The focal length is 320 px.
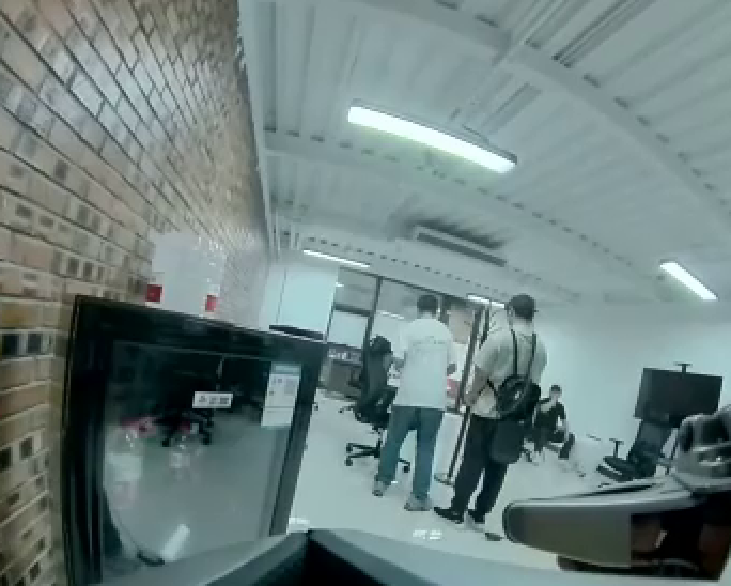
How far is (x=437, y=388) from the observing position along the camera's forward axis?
2232 mm

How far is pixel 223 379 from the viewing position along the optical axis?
15.54 inches

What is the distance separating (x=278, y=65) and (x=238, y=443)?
2642mm

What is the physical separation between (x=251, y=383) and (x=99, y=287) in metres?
0.63

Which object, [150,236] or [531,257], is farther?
[531,257]

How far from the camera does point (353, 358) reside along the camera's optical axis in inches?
189.26

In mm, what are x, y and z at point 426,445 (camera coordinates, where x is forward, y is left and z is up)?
(2129, -461, -1056)

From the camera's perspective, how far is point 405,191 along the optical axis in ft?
12.95

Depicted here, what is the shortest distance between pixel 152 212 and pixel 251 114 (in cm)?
148.0

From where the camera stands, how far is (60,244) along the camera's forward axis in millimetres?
520

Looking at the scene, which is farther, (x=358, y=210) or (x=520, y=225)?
(x=358, y=210)

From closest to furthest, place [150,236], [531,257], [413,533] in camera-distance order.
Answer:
1. [150,236]
2. [413,533]
3. [531,257]

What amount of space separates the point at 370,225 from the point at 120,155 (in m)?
4.07

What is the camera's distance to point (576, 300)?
5035 millimetres

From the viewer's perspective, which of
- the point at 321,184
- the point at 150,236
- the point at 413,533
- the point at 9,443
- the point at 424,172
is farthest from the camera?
the point at 321,184

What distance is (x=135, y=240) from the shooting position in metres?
0.87

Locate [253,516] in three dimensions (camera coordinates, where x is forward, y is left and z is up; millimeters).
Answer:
(441, 181, -378)

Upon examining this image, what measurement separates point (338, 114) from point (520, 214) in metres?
2.28

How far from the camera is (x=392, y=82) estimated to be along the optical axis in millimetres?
2265

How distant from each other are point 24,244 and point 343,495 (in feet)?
7.44

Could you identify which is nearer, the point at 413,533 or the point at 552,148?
the point at 413,533

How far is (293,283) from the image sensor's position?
15.496 feet

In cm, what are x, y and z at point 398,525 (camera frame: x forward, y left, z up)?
(175.4, -26.9, -146.0)
